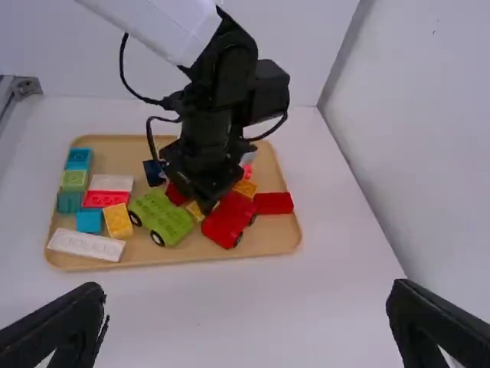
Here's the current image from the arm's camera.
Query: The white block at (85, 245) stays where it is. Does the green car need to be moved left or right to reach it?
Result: left
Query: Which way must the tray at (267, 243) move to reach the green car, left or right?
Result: left
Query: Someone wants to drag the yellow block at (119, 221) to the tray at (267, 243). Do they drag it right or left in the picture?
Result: right
